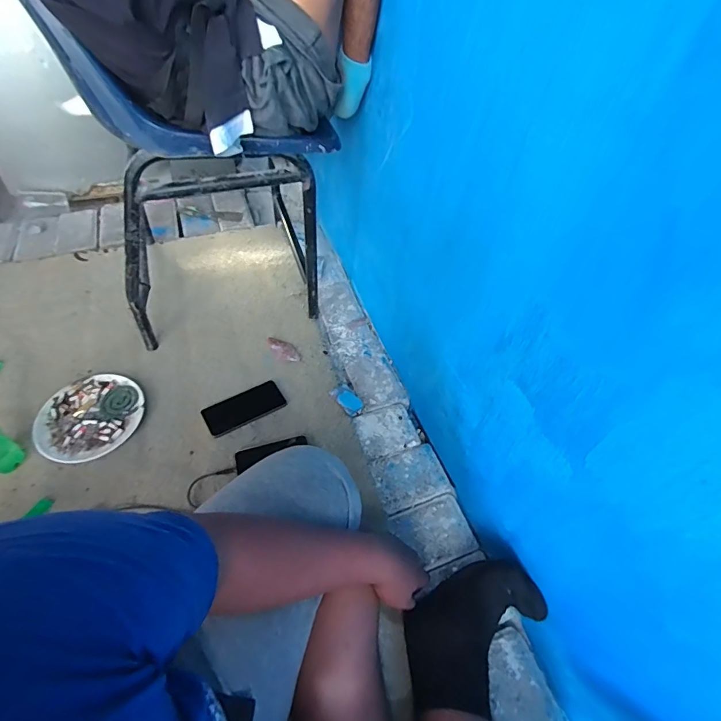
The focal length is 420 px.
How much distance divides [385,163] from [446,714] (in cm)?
89.4

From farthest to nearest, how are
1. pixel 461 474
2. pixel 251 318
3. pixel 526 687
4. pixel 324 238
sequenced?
pixel 324 238 > pixel 251 318 > pixel 461 474 > pixel 526 687

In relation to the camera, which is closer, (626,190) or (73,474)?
(626,190)

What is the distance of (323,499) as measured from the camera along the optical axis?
1.941 ft

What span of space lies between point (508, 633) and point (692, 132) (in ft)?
2.25

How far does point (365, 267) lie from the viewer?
1.09 meters

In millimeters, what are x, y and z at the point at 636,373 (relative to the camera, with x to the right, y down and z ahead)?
(252, 12, 388)

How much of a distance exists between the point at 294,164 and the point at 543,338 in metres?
0.52

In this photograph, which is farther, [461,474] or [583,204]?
[461,474]

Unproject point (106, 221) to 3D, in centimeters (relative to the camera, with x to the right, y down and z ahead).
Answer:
(-77.9, -42.6, 130.2)

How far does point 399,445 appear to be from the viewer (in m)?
0.87

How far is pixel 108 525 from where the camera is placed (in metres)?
0.29

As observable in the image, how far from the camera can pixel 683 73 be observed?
303 millimetres

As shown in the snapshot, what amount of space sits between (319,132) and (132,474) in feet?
2.37

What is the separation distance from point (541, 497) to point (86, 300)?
112.9cm

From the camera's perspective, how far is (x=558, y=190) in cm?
43.5

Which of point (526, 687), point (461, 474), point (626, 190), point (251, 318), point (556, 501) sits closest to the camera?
point (626, 190)

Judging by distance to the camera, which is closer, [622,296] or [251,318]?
[622,296]

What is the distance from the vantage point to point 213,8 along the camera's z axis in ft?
1.82

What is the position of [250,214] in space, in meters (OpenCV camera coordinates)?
(-0.365, -0.485, 1.412)

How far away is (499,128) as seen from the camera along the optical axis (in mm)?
500

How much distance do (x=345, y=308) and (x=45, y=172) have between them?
101.7cm

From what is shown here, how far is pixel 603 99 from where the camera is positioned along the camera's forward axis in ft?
1.20
